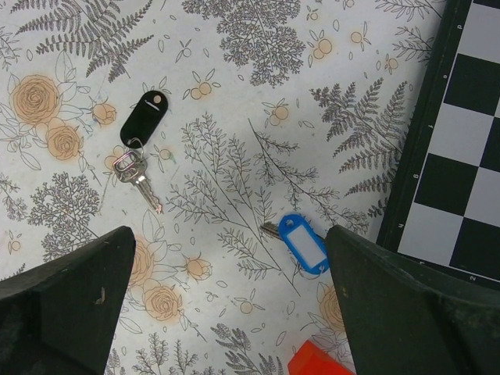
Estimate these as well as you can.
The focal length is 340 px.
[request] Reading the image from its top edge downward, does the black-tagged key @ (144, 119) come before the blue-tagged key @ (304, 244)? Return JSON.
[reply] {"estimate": "yes"}
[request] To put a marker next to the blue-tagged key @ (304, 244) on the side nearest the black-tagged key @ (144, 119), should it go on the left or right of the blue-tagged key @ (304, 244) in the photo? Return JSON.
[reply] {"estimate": "left"}
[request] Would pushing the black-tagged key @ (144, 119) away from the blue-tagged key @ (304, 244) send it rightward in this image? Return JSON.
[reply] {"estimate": "no"}
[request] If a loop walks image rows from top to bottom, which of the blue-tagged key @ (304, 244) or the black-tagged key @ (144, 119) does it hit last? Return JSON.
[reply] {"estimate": "the blue-tagged key"}
